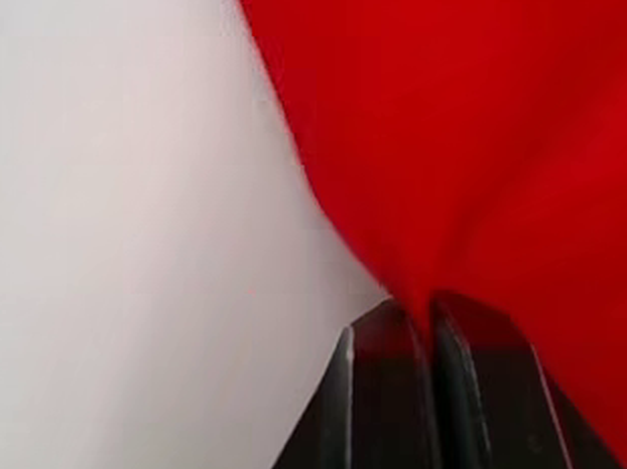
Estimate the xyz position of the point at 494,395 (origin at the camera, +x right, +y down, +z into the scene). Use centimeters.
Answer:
(1.6, 1.4, 6.6)

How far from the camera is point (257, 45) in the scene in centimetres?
14.0

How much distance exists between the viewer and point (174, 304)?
122mm

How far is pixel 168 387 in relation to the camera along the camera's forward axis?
0.380 ft

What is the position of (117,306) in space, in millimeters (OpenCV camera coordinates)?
(-30, 11, 127)

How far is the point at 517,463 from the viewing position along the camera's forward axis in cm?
6.0

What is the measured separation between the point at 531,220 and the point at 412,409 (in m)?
0.041

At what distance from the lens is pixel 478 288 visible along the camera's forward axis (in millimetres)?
97

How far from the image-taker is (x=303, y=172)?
11.9 centimetres

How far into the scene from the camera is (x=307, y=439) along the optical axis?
0.218ft

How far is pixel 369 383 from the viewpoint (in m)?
0.069

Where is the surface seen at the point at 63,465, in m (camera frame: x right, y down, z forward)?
(-0.036, 0.034, 0.118)

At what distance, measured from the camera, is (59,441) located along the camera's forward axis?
0.121 metres
